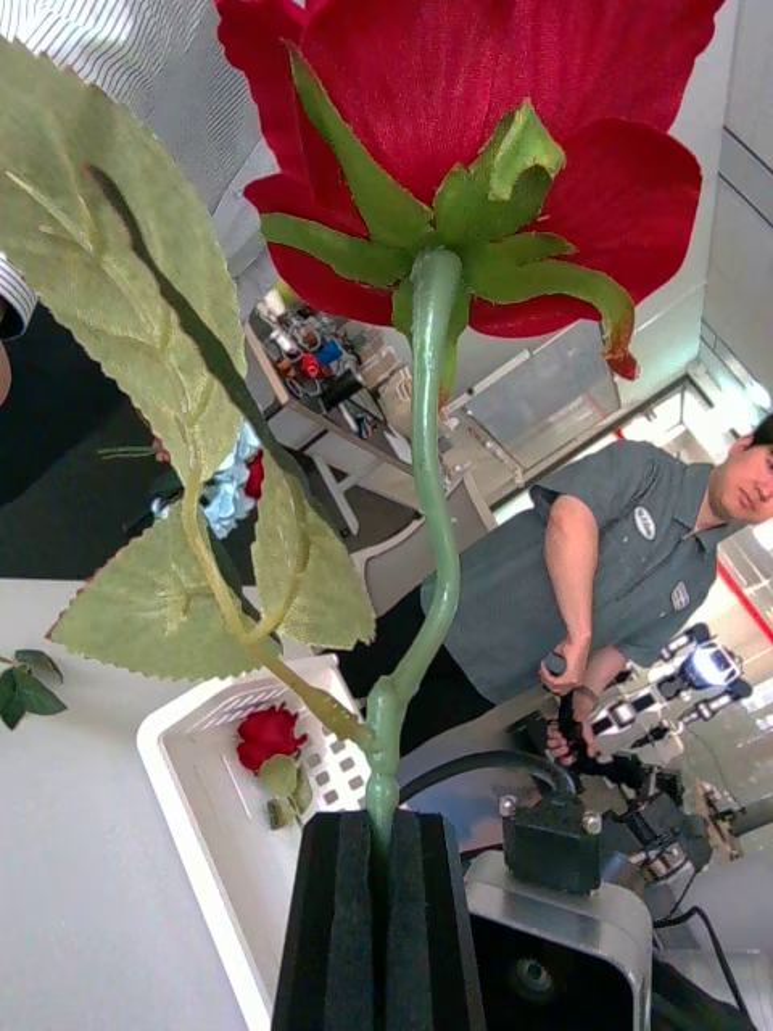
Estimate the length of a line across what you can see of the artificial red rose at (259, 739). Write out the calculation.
Real size ~ 7.4 cm
Edges: (237, 750), (296, 723)
Apparent size = sqrt((296 - 237)**2 + (750 - 723)**2) = 65 px
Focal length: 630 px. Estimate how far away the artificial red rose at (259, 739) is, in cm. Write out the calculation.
Depth = focal length * real size / apparent size = 630 * 7.4 / 65 = 71.7 cm
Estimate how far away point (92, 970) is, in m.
0.479
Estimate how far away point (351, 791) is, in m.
0.796
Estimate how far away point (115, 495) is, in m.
2.142
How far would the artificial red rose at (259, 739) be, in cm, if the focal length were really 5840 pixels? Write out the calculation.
Depth = focal length * real size / apparent size = 5840 * 7.4 / 65 = 664.9 cm
